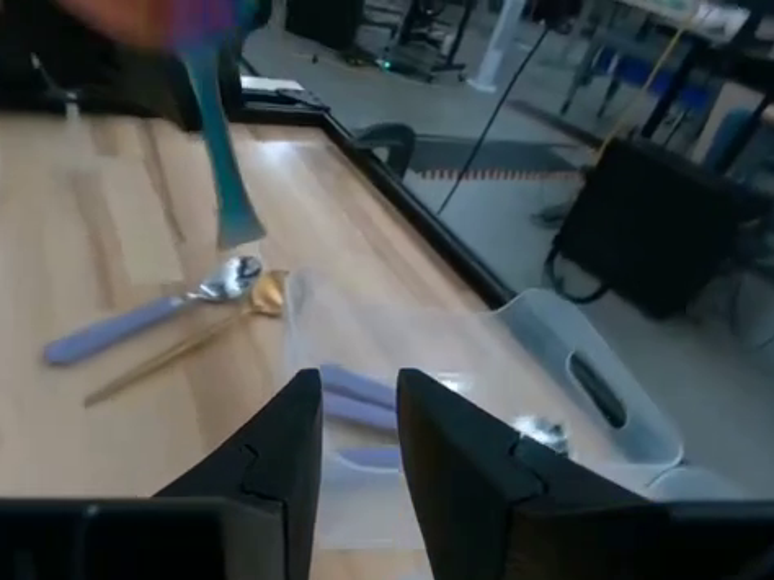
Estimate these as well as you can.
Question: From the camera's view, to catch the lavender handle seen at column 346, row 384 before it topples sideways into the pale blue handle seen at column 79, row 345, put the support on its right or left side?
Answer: left

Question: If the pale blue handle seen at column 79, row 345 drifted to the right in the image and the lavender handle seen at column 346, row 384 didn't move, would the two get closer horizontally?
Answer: yes

